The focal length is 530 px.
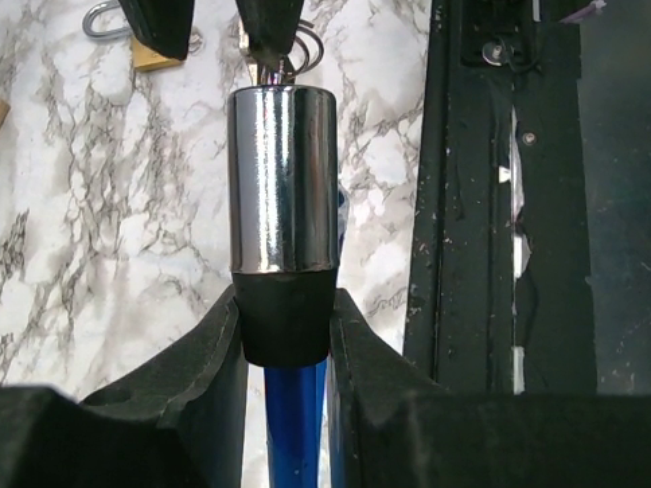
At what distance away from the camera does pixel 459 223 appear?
1.546 feet

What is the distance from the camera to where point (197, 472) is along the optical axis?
77 mm

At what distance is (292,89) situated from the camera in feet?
0.348

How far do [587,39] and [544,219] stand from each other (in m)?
0.202

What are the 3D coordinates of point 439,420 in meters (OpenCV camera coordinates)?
(0.007, 0.011, 0.034)

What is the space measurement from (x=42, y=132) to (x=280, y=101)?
0.530 meters

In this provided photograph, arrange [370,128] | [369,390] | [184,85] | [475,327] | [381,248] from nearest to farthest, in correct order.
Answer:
[369,390] → [475,327] → [381,248] → [370,128] → [184,85]

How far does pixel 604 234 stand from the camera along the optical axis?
0.454 metres

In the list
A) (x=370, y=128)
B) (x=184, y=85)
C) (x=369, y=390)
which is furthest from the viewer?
(x=184, y=85)

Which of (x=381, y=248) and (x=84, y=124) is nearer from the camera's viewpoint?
(x=381, y=248)

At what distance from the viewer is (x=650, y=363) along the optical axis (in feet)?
1.368

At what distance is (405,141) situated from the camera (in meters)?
0.501

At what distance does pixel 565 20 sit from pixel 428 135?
19.1 cm

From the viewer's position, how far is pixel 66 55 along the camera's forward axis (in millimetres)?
573

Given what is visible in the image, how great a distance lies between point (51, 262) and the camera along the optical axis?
1.613 ft

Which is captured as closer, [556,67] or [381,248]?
[381,248]

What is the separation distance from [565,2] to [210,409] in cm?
59.3

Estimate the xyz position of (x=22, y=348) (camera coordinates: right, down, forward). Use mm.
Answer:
(-273, 94, 466)

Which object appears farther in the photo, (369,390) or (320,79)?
(320,79)

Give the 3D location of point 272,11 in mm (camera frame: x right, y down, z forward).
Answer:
(-11, -48, 106)

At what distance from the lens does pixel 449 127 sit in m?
0.504

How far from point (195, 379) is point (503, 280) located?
0.404 m

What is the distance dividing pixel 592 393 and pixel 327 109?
0.395 metres
